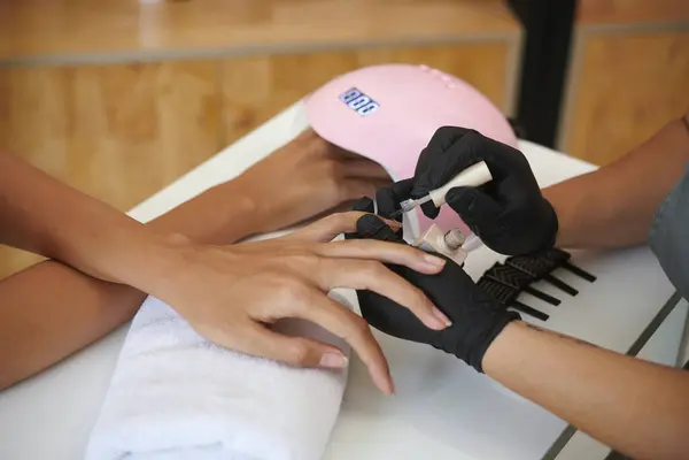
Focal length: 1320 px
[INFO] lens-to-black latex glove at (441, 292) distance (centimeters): 93.3
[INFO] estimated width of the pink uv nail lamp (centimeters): 18.6
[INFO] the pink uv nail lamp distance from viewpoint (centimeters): 114.9
